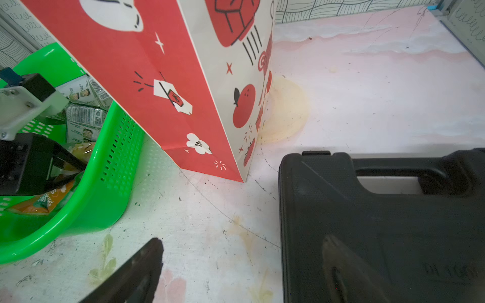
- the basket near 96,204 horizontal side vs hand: left
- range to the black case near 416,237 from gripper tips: 139 mm
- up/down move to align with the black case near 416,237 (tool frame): down 26 mm
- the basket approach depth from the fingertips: 76 mm
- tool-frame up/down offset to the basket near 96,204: down 46 mm
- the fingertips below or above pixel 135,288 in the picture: above
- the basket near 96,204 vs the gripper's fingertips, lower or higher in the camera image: higher
